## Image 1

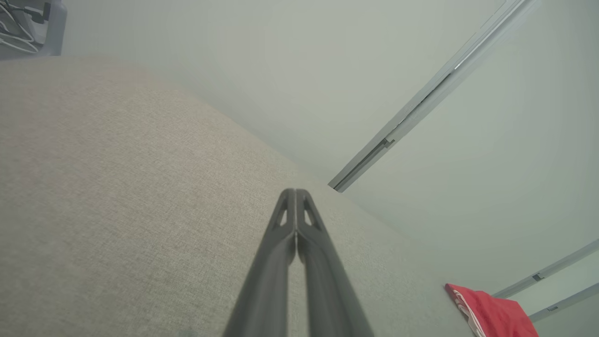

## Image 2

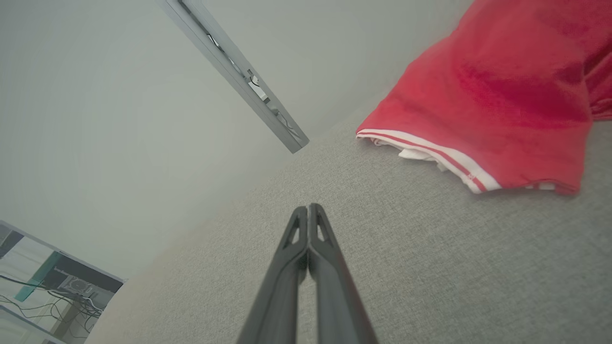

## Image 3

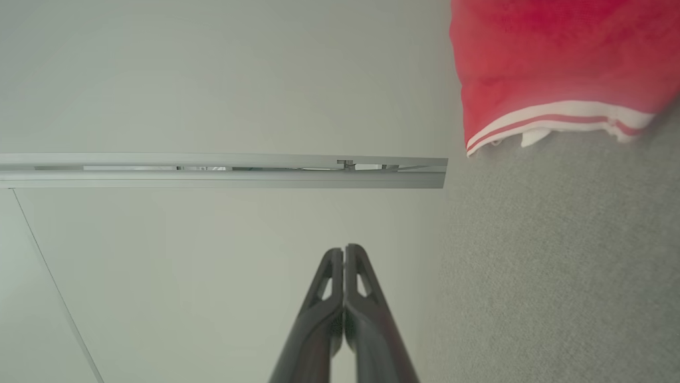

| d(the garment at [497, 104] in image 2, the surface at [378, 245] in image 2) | 5.6 inches. |
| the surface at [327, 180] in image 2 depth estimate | 11.1 inches. |
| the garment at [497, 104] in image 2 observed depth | 6.9 inches. |
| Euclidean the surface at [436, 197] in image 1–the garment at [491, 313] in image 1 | 16.4 inches. |
